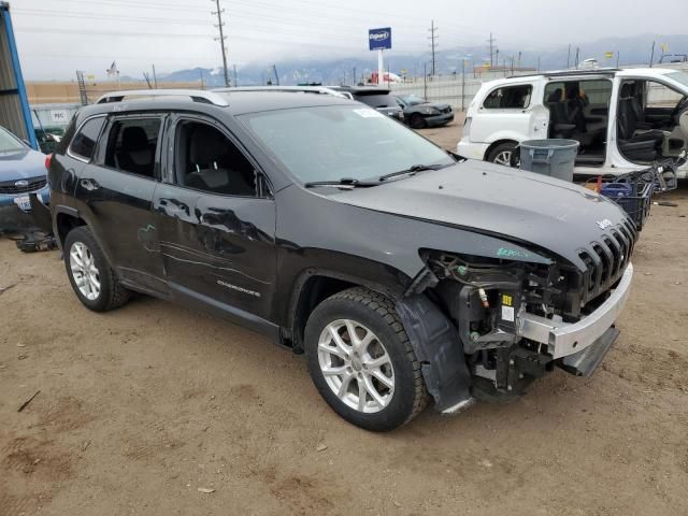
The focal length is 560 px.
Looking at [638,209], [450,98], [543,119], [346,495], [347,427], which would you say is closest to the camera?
[346,495]

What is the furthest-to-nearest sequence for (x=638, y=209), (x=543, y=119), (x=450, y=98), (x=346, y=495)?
(x=450, y=98) > (x=543, y=119) > (x=638, y=209) > (x=346, y=495)

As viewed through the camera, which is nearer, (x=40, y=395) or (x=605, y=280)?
(x=605, y=280)

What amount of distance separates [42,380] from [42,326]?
1.06 m

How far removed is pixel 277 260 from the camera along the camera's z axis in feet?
10.5

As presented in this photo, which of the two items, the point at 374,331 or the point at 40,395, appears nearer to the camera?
the point at 374,331

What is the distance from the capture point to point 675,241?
6305 mm

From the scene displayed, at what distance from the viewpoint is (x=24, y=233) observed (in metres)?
7.68

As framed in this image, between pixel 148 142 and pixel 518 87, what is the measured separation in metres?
6.85

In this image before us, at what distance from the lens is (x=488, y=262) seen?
2689 millimetres

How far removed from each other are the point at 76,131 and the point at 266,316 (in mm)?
2691

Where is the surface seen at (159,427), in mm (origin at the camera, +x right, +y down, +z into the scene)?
(-1090, 1001, 3307)

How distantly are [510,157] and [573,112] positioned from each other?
4.20ft

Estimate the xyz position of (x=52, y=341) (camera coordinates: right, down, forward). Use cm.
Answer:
(-236, 67, 452)

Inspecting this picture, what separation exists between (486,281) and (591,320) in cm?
59

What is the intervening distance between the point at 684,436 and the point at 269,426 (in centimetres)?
228

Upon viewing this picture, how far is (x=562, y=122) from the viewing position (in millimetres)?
9172

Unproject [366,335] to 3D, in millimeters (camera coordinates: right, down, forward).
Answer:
(118, 416, 2982)

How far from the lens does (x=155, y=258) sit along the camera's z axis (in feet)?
13.2

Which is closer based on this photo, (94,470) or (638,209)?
(94,470)

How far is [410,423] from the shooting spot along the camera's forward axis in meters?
3.21

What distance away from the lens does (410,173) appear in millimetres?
3660

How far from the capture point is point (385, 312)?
9.35 ft
